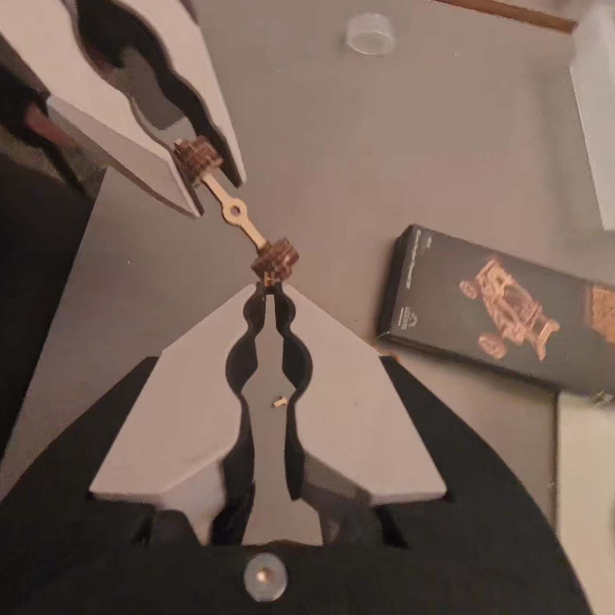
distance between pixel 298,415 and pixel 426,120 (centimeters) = 36.8
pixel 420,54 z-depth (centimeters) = 39.0
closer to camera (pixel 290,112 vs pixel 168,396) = pixel 168,396
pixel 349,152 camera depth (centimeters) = 34.2
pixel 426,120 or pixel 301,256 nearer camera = pixel 301,256
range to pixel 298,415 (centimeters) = 7.8
